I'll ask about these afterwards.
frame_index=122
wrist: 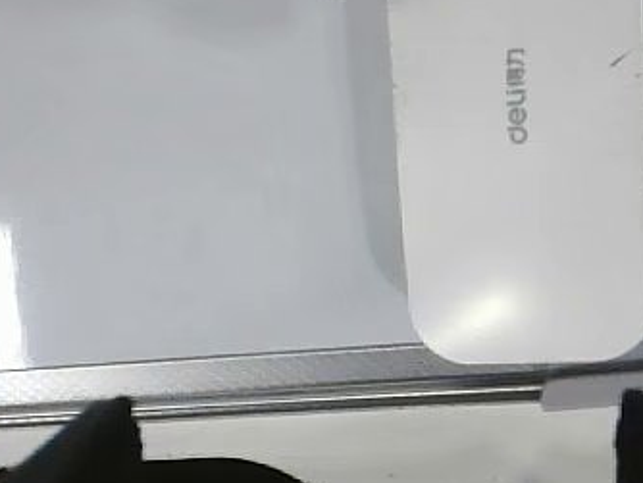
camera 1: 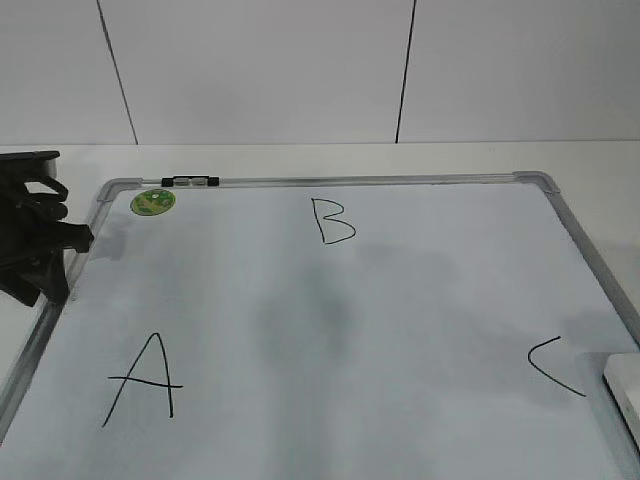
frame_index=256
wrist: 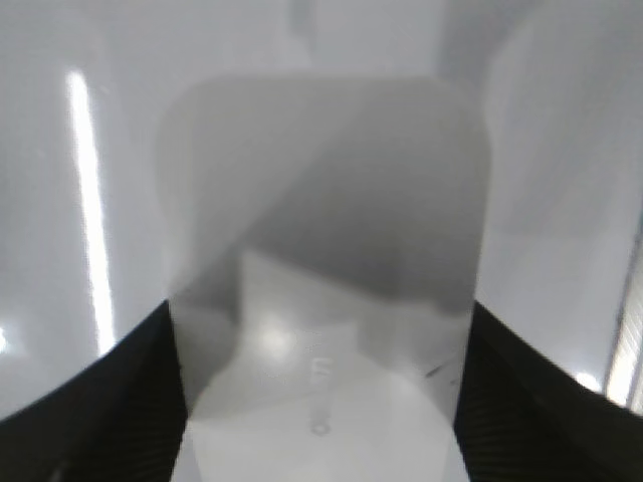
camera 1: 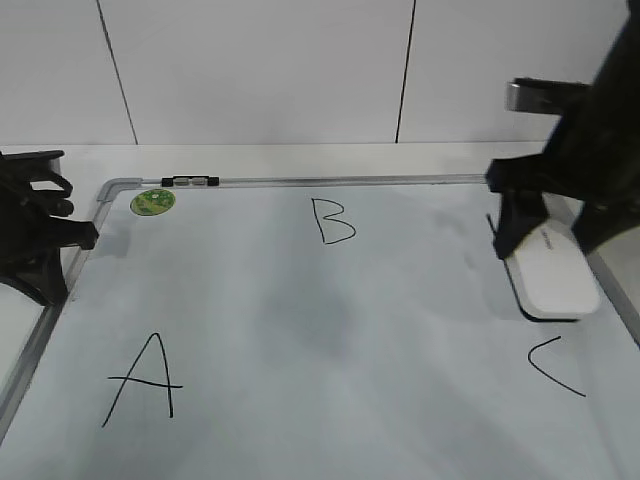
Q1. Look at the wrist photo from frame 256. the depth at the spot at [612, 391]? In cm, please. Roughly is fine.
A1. Around 22 cm.

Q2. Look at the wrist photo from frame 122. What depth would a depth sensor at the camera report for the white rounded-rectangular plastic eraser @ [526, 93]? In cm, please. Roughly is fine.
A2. About 23 cm.

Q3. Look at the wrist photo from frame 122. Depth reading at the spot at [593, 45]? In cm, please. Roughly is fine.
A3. That's 22 cm.

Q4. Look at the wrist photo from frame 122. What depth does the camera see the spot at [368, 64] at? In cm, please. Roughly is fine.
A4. 27 cm from the camera.

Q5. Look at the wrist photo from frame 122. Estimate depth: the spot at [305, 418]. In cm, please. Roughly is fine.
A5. It's about 29 cm away.

